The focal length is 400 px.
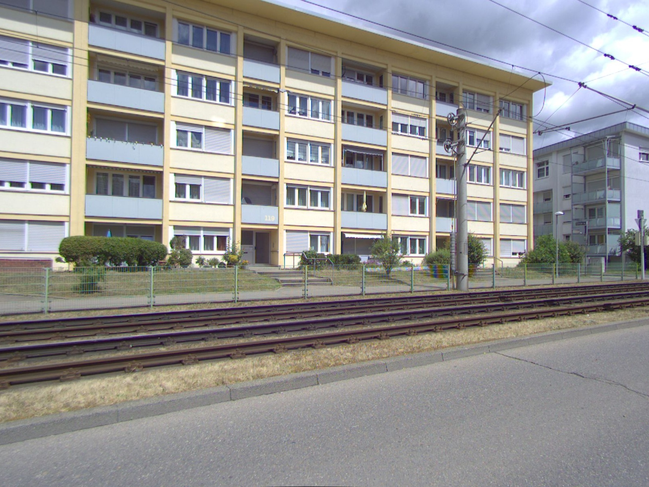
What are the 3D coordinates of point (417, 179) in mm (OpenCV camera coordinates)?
(6354, -4188, 27765)

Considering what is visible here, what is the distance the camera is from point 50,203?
59.2 ft

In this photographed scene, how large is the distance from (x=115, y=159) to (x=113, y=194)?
1.67 m

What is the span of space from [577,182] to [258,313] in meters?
45.6

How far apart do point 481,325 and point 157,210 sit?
16.6 m

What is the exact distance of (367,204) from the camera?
28.1 m

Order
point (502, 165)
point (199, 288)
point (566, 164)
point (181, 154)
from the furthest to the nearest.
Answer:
point (566, 164) > point (502, 165) > point (181, 154) > point (199, 288)

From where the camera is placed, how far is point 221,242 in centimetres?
2204

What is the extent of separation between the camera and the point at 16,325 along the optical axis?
8.31m

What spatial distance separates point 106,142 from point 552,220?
47001 millimetres

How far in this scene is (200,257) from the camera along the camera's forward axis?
785 inches

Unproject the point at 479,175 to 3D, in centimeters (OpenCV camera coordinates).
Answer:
(1168, -493, 3064)

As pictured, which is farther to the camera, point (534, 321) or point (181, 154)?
point (181, 154)

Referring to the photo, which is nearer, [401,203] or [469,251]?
[469,251]

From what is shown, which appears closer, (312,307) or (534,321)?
(534,321)

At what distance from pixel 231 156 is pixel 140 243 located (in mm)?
7010

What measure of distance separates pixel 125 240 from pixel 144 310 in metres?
8.08

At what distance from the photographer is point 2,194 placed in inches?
678

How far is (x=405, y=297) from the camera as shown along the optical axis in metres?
14.3

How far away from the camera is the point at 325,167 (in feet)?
80.4

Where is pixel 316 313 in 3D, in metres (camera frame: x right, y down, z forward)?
(-0.20, 1.78, 10.48)

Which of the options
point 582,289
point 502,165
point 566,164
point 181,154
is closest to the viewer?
point 582,289

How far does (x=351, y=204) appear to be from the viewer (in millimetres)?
26531
